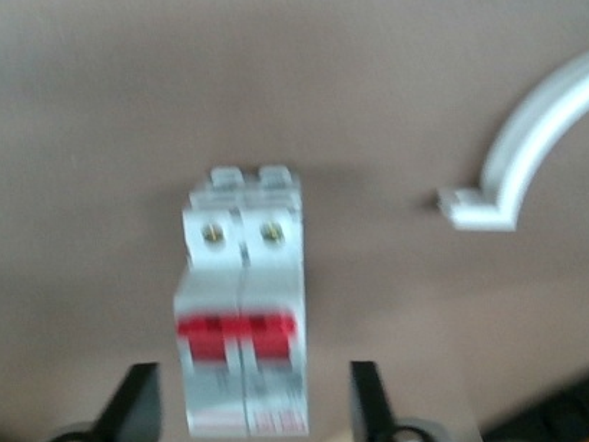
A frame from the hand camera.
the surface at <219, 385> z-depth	6 in.
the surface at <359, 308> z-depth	9 in.
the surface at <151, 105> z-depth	8 in.
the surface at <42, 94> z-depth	8 in.
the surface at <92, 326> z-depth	9 in.
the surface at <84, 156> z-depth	8 in.
